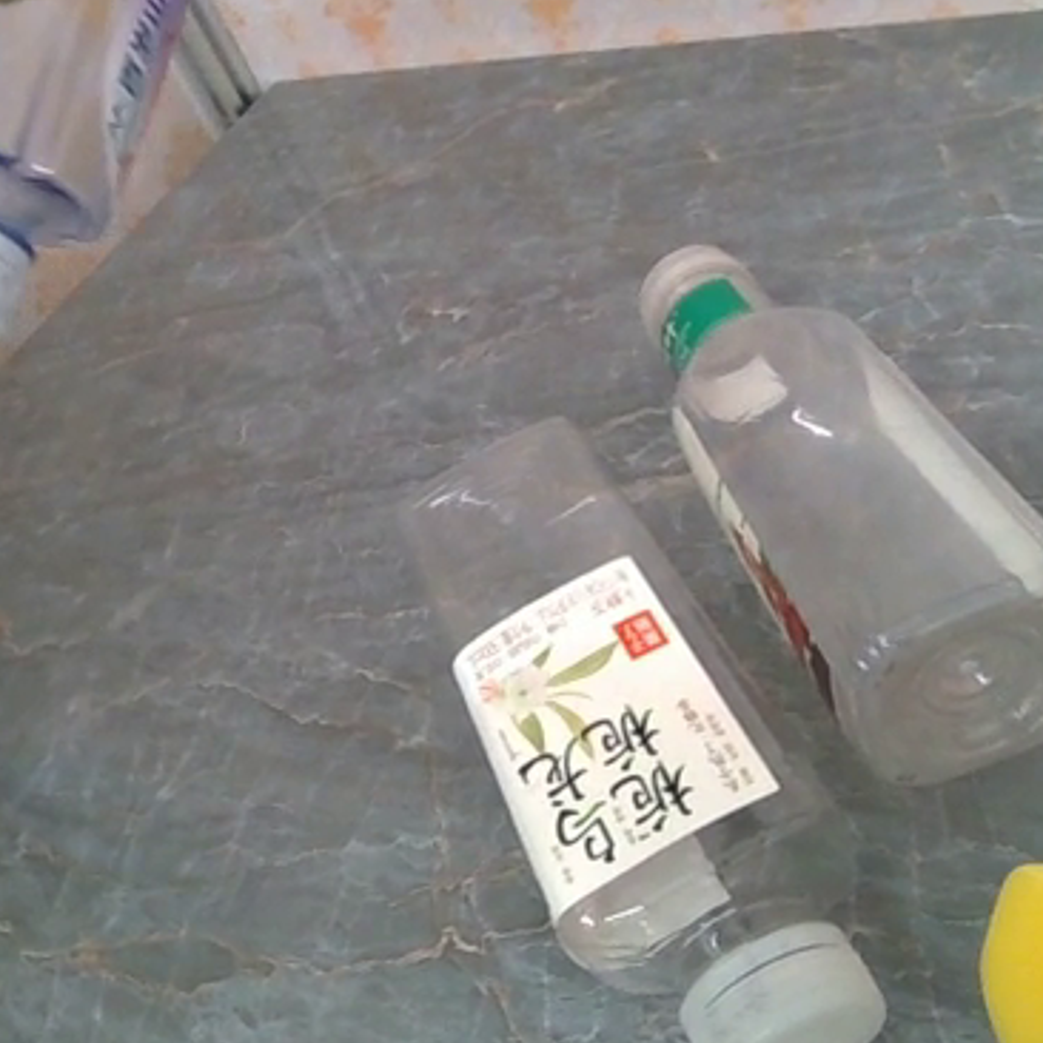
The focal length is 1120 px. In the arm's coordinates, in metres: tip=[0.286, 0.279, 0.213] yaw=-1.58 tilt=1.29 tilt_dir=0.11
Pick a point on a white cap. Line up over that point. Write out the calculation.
White cap: pixel (790, 1004)
Spot straight below the gripper: below the image
Gap right in the image: about 0.012 m
Gap up in the image: about 0.048 m
Image right, in the arm's axes = (cos(yaw), sin(yaw)) = (cos(-1.58), sin(-1.58)) = (-0.009, -1.000)
Image up, in the arm's axes = (-sin(yaw), cos(yaw)) = (1.000, -0.009)
Move = gap right * image right + gap up * image up = 0.012 * (-0.009, -1.000) + 0.048 * (1.000, -0.009) = (0.048, -0.012) m
New position = tip + move = (0.286, 0.279) + (0.048, -0.012) = (0.334, 0.267) m
Length of the move = sqrt(0.048^2 + (-0.012)^2) = 0.049 m
Lined up already (within 0.02 m)? 0.049 >= 0.02, so no
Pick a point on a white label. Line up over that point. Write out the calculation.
White label: pixel (619, 748)
Spot straight below the gripper: below the image
Gap right in the image: about -0.013 m
Gap up in the image: about 0.108 m
Image right, in the arm's axes = (cos(yaw), sin(yaw)) = (cos(-1.58), sin(-1.58)) = (-0.009, -1.000)
Image up, in the arm's axes = (-sin(yaw), cos(yaw)) = (1.000, -0.009)
Move = gap right * image right + gap up * image up = -0.013 * (-0.009, -1.000) + 0.108 * (1.000, -0.009) = (0.108, 0.012) m
New position = tip + move = (0.286, 0.279) + (0.108, 0.012) = (0.394, 0.291) m
Length of the move = sqrt(0.108^2 + 0.012^2) = 0.109 m
Lined up already (within 0.02 m)? 0.109 >= 0.02, so no
